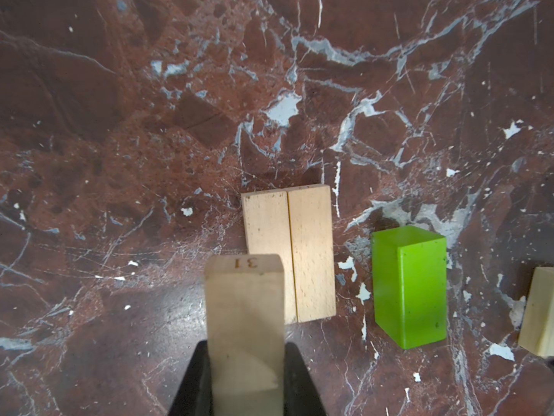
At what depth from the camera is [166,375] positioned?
0.520ft

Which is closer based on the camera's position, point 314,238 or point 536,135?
point 314,238

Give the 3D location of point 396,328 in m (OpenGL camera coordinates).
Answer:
(0.072, -0.069, -0.163)

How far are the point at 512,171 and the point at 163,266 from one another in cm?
24.1

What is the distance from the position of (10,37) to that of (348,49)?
17.5cm

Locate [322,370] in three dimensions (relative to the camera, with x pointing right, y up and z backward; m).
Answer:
(0.031, -0.107, -0.184)

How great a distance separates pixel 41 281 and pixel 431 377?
273 mm

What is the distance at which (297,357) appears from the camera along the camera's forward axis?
8.4 centimetres

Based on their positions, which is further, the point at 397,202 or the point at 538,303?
the point at 538,303

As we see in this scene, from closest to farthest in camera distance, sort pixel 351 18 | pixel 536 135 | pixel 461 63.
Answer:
pixel 351 18 → pixel 461 63 → pixel 536 135

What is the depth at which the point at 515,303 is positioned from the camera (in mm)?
214

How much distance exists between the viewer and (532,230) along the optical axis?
207 millimetres

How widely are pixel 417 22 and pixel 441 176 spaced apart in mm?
89

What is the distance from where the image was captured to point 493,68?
0.18 meters

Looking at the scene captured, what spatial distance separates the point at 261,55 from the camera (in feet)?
0.47

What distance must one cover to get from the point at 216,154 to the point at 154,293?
8.6 cm

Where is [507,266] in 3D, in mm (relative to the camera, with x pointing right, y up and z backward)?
(169, -41, -207)

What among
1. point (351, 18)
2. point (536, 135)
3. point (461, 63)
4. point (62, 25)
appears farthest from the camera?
point (536, 135)

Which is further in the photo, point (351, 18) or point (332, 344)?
point (332, 344)

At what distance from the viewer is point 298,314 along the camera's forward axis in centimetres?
15.6

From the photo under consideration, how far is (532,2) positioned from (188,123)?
0.737ft

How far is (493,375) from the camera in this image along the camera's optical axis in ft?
0.72

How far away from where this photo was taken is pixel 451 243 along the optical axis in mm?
192
